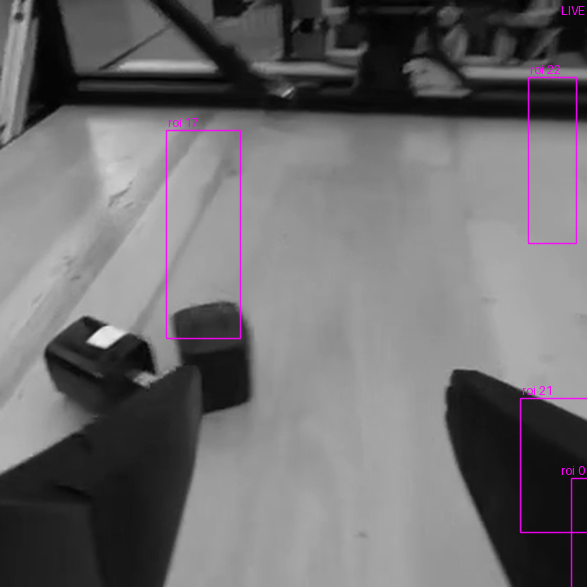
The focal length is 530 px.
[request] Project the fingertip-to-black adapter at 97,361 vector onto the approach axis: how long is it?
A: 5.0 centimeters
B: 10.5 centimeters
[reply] B
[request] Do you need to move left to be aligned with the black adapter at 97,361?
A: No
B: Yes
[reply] B
